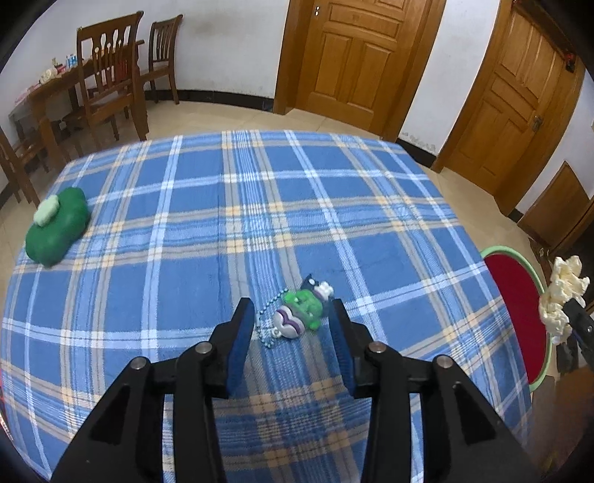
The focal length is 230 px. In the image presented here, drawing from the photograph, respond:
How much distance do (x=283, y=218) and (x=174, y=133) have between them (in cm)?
159.0

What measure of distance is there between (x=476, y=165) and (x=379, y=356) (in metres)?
2.269

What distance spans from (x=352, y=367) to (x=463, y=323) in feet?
0.515

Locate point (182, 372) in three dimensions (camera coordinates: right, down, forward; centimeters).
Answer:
(-3.8, 4.2, 6.2)

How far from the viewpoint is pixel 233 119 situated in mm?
1490

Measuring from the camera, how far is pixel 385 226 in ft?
0.685

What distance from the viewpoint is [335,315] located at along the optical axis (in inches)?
4.11

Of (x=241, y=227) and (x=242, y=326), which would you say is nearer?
(x=242, y=326)

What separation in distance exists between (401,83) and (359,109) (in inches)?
16.88

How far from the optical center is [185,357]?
0.226 ft

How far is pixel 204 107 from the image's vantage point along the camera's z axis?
160.1cm

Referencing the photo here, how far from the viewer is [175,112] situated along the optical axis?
1.536 metres

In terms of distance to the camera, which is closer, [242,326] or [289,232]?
[242,326]

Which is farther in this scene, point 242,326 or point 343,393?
point 343,393

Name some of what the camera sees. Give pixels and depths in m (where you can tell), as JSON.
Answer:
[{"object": "wad", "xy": [560, 297]}, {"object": "pale flower", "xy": [46, 210]}, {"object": "small keychain toy", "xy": [302, 310], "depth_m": 0.135}, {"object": "bin", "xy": [516, 316]}, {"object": "blue plaid cloth", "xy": [260, 208], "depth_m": 0.198}]

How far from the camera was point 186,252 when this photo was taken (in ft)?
0.532

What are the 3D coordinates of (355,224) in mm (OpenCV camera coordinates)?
(56, -19, 204)

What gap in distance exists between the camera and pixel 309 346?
13.5 cm
